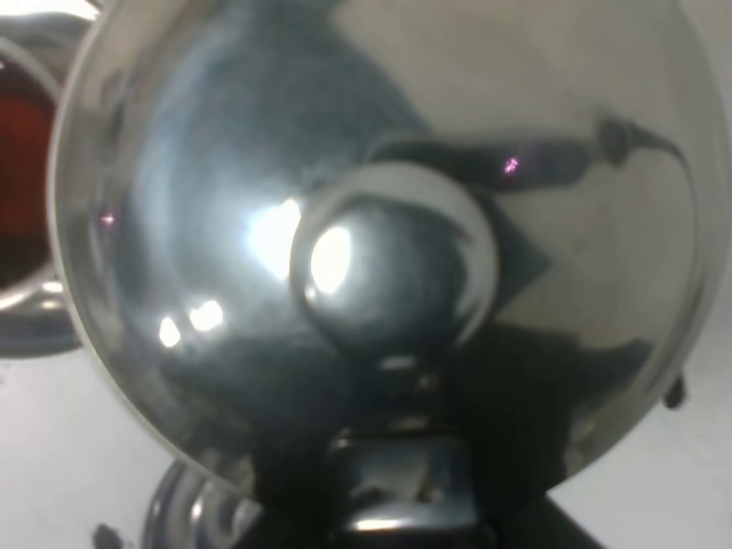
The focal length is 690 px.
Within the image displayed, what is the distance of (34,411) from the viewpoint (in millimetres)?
191

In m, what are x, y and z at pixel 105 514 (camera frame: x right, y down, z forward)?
(-0.074, 0.066, 0.197)

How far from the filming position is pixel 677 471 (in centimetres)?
20.9

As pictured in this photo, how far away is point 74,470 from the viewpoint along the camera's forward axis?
0.19 m

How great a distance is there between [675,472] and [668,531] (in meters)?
0.02

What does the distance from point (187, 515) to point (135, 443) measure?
0.080 ft

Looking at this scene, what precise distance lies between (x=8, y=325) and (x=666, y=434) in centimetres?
18.5

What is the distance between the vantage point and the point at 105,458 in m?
0.19

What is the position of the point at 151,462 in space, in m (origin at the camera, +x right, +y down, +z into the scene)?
(-0.061, 0.052, 0.196)

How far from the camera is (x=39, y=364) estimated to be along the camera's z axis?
189mm

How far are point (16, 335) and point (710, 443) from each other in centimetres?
19.7

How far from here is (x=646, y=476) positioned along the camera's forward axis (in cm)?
20.8

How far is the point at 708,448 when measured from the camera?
208 millimetres

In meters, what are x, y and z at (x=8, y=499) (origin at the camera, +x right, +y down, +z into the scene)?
(-0.100, 0.062, 0.194)

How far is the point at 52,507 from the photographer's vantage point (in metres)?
0.20

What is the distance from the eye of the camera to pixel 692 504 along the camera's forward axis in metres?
0.21
